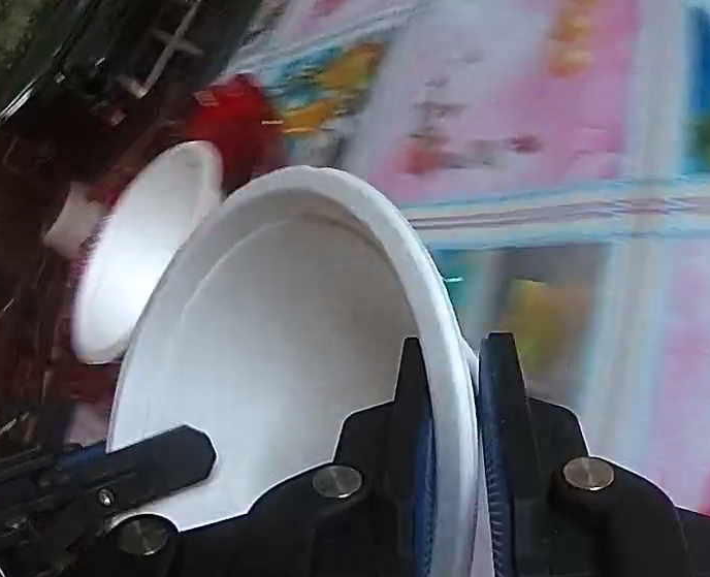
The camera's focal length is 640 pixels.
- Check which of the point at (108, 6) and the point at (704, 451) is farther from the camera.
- Measured from the camera, the farther of the point at (108, 6) and the point at (704, 451) is the point at (108, 6).
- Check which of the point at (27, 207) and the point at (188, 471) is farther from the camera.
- Measured from the camera, the farther of the point at (27, 207) and the point at (188, 471) is the point at (27, 207).
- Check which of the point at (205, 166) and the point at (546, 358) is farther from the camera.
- Measured from the camera, the farther of the point at (205, 166) and the point at (546, 358) is the point at (205, 166).
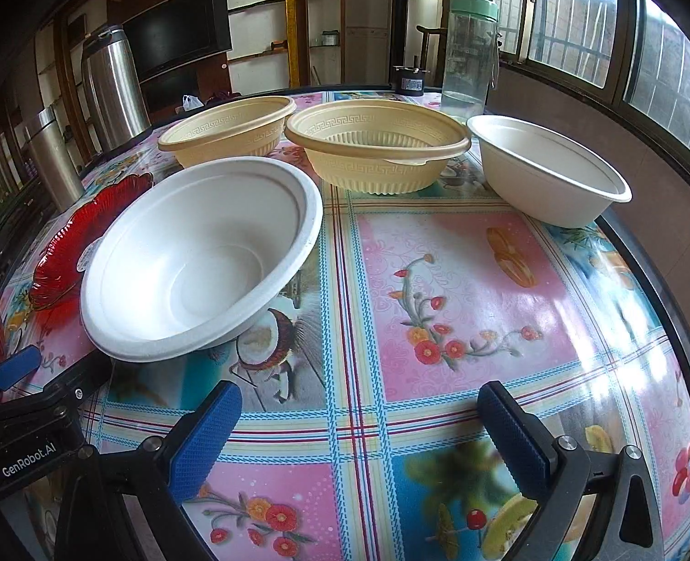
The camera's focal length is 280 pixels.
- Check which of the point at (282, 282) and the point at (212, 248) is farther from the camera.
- Measured from the camera, the farther of the point at (282, 282) and the point at (212, 248) is the point at (212, 248).
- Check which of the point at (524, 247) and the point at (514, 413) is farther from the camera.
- Measured from the camera, the farther of the point at (524, 247) and the point at (514, 413) is the point at (524, 247).
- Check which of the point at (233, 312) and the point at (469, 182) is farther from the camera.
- Measured from the camera, the farther of the point at (233, 312) and the point at (469, 182) is the point at (469, 182).
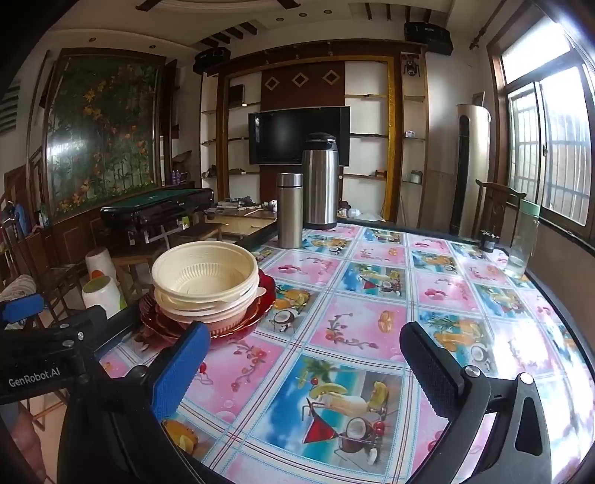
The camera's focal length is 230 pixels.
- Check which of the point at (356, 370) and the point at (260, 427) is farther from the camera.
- Measured from the camera, the farther of the point at (356, 370) and the point at (260, 427) is the point at (356, 370).
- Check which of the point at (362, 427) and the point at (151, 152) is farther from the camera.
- Measured from the camera, the farther of the point at (362, 427) and the point at (151, 152) is the point at (151, 152).
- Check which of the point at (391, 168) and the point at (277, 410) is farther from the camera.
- Measured from the camera, the farther of the point at (391, 168) and the point at (277, 410) is the point at (391, 168).
